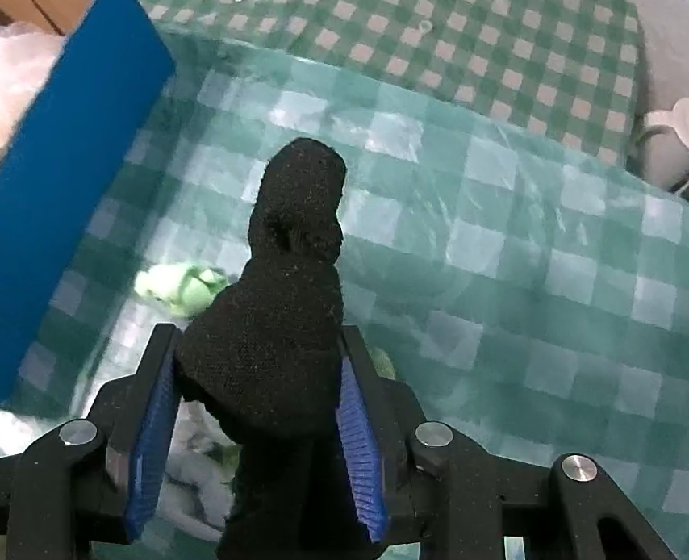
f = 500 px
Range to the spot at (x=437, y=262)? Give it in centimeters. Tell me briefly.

31.4 cm or so.

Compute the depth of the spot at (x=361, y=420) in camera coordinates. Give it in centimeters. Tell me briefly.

Maybe 8.9 cm.

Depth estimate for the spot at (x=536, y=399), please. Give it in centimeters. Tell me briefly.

The spot at (x=536, y=399) sits about 29.2 cm away.

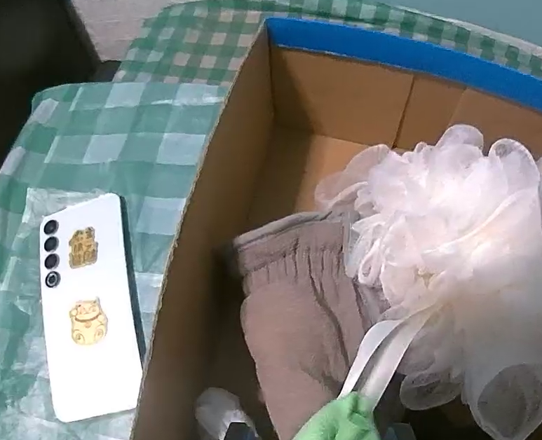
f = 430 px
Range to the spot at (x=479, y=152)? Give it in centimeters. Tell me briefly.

19.9 cm or so.

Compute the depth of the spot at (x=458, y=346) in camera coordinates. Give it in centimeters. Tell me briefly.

Maybe 17.6 cm.

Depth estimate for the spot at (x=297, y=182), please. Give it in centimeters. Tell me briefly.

The spot at (x=297, y=182) sits about 31.8 cm away.

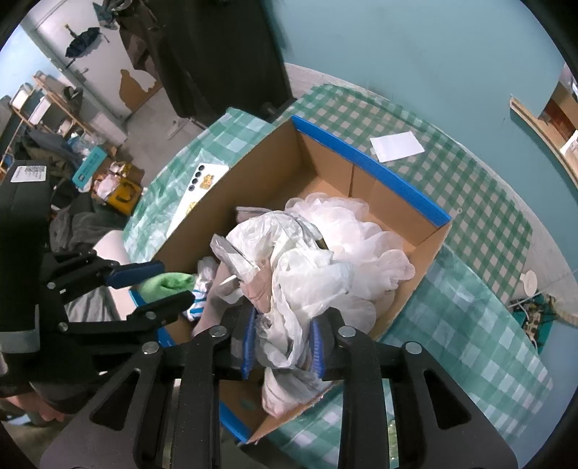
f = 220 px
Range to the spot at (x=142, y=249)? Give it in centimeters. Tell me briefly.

37.6 cm or so.

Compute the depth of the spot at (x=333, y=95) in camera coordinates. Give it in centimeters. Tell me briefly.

Maybe 82.6 cm.

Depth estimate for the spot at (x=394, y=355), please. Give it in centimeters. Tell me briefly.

The spot at (x=394, y=355) sits about 6.7 cm away.

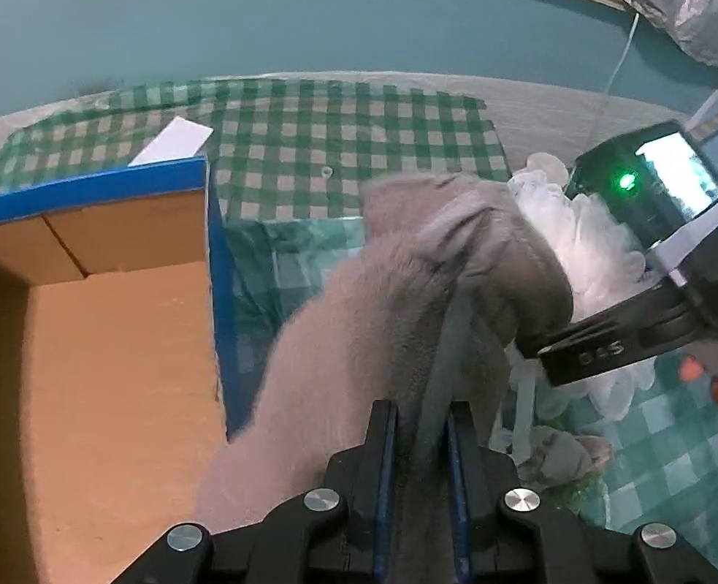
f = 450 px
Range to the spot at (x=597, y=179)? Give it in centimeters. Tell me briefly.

15.8 cm or so.

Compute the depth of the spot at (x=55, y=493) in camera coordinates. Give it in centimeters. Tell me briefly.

Maybe 24.1 cm.

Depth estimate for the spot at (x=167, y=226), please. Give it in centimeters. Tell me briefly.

The spot at (x=167, y=226) sits about 27.8 cm away.

